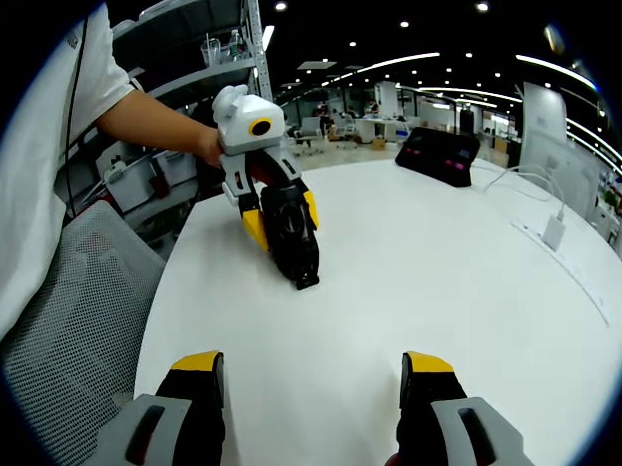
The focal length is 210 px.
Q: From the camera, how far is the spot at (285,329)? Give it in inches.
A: 6.7
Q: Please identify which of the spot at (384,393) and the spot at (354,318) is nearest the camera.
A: spot at (384,393)
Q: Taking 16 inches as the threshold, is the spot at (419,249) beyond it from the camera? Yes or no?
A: No
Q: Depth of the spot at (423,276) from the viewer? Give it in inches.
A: 7.9
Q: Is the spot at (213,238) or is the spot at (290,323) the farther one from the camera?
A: spot at (213,238)
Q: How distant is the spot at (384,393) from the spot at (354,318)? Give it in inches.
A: 2.9
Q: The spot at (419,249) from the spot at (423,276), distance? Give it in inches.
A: 1.9
